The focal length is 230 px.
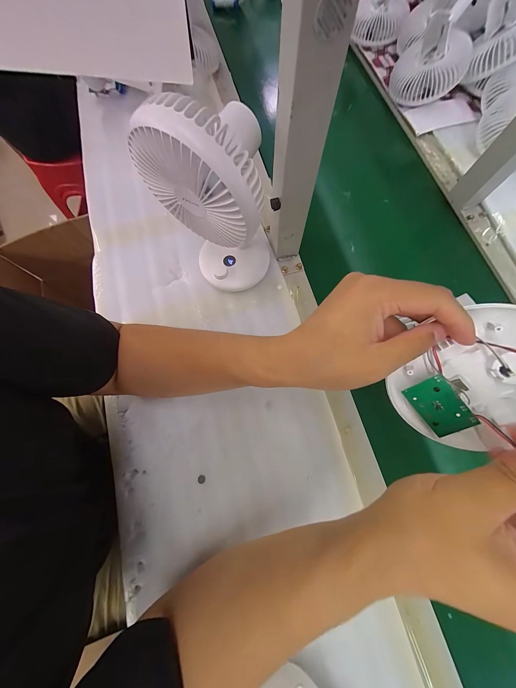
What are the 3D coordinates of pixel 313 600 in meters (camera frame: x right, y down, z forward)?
(0.038, 0.174, 0.158)

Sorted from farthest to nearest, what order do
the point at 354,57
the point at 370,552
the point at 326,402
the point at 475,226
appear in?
the point at 354,57, the point at 475,226, the point at 326,402, the point at 370,552

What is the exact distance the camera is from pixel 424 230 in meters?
0.46

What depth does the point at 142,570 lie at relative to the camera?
280mm

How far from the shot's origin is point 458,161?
419 millimetres

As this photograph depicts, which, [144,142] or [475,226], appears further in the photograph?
[475,226]

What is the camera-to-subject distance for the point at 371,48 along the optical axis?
19.44 inches

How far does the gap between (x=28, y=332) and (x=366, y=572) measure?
333 millimetres

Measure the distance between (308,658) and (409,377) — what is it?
13.28 inches

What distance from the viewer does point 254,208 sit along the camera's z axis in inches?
8.12

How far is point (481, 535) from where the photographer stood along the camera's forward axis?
4.55 inches

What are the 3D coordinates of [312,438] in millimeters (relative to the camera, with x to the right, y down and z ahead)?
(71, 123, 303)

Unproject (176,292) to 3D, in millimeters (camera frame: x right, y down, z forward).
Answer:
(-137, -87, 392)

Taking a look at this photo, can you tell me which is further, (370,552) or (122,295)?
(122,295)

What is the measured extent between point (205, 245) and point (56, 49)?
0.762 feet

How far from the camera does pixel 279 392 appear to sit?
31.1 cm

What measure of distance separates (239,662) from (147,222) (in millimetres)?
548

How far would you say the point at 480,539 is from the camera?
11.5cm

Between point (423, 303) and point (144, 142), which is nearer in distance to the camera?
point (423, 303)

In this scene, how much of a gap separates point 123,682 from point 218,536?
0.12 meters

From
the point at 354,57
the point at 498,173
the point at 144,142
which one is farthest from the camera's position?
the point at 354,57

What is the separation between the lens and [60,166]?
0.86 meters

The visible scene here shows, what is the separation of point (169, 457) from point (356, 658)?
0.31 m
